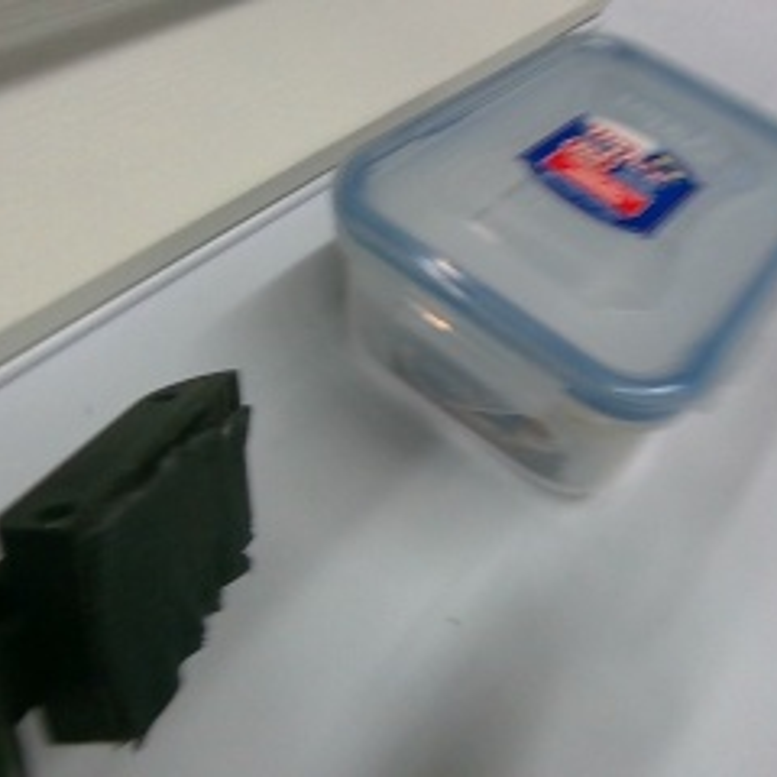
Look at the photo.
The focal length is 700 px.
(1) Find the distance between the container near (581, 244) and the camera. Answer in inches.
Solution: 5.9 inches
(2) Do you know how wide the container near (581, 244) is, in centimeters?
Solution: 8.9 centimeters
